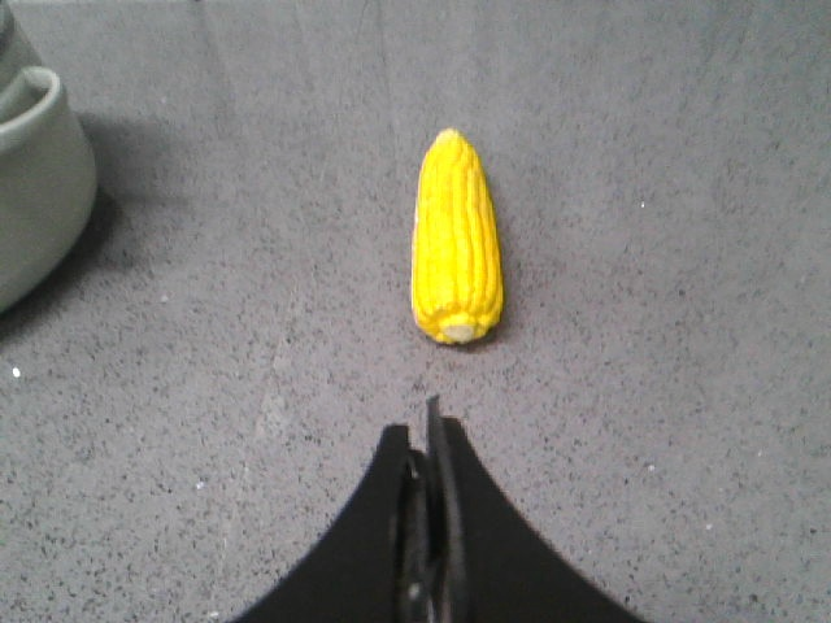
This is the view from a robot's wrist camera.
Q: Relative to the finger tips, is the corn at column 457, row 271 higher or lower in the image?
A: Higher.
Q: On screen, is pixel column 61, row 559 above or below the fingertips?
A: Below.
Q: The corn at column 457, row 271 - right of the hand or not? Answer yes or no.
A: Yes.
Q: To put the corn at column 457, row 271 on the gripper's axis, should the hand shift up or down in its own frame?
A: Down.
